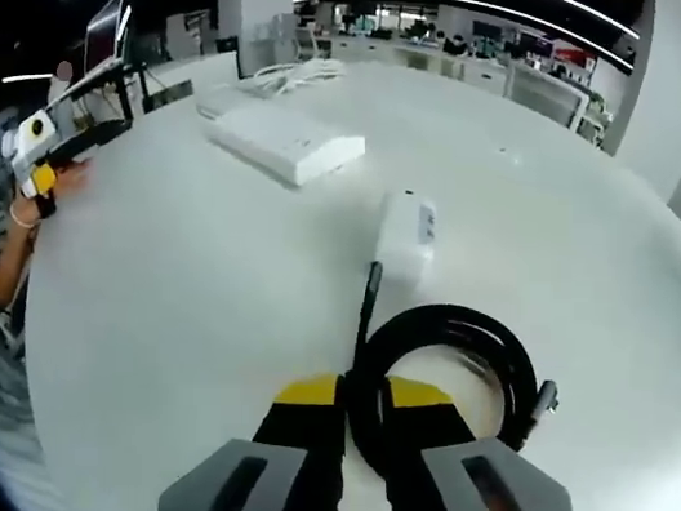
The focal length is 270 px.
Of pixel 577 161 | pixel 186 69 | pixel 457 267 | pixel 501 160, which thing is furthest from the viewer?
pixel 186 69

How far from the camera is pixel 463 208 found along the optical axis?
22.5 centimetres

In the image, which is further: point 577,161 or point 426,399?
point 577,161

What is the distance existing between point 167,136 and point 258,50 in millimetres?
4457

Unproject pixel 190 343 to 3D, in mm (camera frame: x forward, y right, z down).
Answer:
(137, -89, 51)

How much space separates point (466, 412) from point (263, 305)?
12.9 centimetres

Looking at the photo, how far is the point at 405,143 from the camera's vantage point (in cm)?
31.1

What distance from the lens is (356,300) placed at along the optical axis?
0.529 ft

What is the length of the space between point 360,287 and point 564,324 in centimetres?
15.3

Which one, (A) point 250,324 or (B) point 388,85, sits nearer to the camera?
(A) point 250,324

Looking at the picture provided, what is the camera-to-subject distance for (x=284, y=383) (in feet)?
0.412

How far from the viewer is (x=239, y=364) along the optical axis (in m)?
0.131

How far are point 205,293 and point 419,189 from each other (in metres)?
0.200

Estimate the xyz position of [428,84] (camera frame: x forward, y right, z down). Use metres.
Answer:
(0.617, 0.233, -0.475)

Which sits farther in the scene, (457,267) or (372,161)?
(372,161)

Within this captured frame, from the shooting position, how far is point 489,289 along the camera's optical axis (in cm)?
16.6

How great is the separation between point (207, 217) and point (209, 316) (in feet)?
0.322

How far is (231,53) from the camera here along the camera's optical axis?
153.9cm

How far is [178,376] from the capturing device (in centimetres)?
12.3

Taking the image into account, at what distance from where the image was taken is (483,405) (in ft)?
0.374

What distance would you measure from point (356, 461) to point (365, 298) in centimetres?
8.4

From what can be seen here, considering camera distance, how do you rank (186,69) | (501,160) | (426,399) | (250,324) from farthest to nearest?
1. (186,69)
2. (501,160)
3. (250,324)
4. (426,399)

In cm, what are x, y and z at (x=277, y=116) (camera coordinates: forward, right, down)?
(28.1, -7.5, -15.9)
